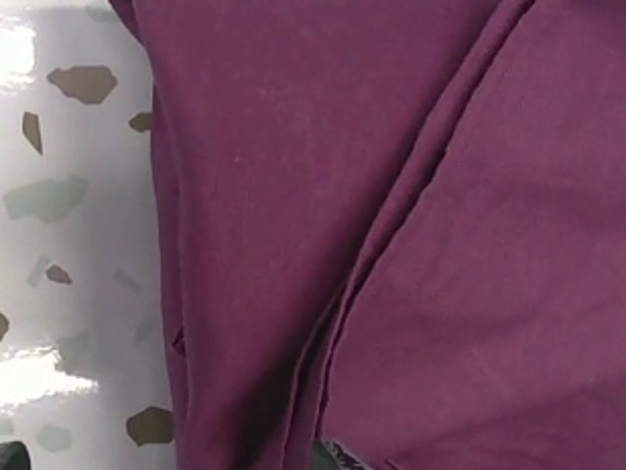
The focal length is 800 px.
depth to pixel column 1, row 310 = 9 inches
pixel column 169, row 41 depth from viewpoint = 8 inches
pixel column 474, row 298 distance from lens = 9 inches
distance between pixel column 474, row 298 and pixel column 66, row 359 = 5 inches
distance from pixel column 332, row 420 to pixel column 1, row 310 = 4 inches
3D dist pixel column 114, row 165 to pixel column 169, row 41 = 3 inches
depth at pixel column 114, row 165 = 10 inches
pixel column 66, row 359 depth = 10 inches
